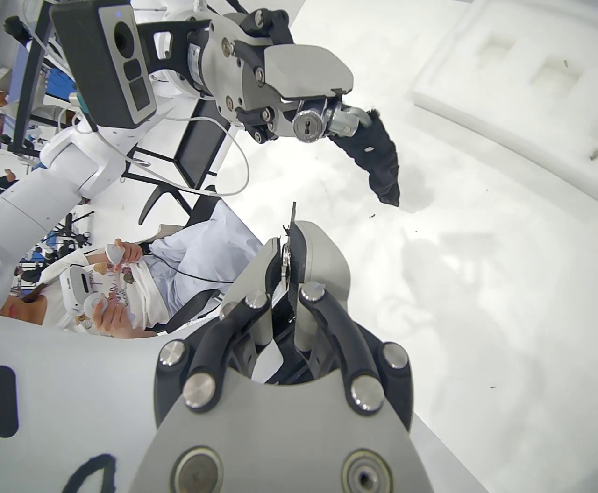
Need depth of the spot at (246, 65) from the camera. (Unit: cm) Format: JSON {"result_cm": 15.3}
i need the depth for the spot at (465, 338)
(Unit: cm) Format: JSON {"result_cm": 32.0}
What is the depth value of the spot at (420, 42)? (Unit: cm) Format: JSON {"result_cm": 38.4}
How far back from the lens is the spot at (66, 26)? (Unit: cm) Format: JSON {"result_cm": 10.1}
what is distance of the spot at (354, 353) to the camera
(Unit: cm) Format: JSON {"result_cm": 6.7}
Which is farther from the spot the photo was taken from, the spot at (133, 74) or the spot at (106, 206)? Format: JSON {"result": "spot at (106, 206)"}
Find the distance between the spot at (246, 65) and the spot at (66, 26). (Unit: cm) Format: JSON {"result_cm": 10.3}
